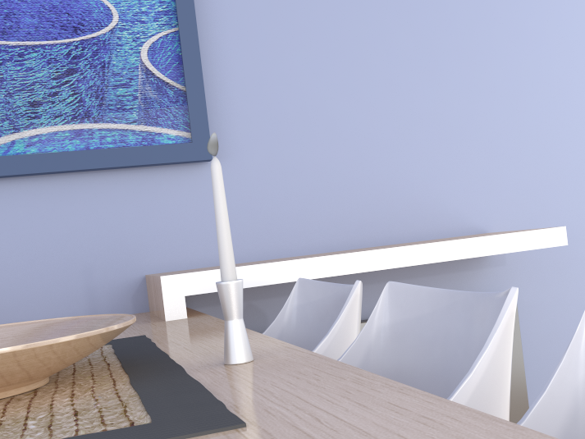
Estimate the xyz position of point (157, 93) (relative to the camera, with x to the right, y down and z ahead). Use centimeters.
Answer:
(-44, -41, 238)

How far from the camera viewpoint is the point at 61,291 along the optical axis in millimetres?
2322

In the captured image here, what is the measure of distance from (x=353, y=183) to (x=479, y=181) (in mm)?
515

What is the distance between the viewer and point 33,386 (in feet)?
3.40

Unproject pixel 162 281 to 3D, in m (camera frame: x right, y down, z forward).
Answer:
(-0.35, 0.17, 1.96)

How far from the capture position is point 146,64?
7.80ft

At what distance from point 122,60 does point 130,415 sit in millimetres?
1766

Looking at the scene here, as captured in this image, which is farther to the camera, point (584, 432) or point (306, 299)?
point (306, 299)

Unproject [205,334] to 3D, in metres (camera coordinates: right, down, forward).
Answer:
(-0.18, 0.24, 1.52)

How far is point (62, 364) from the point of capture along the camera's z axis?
999 mm

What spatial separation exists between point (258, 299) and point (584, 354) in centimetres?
175

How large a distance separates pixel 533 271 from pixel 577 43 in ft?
3.07

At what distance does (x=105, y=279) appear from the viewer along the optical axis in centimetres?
236

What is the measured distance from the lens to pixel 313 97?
261 centimetres

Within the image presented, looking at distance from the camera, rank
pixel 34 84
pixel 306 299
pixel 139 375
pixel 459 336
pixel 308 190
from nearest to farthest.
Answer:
pixel 139 375 → pixel 459 336 → pixel 306 299 → pixel 34 84 → pixel 308 190

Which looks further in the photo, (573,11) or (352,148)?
(573,11)

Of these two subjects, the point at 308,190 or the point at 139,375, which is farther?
the point at 308,190

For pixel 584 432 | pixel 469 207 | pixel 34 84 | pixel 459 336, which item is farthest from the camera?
pixel 469 207

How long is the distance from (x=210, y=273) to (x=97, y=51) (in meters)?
0.86

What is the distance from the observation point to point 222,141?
2.50 m

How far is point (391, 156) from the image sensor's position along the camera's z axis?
2.68 meters

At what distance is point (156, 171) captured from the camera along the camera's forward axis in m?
2.43

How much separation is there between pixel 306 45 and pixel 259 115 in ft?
1.02
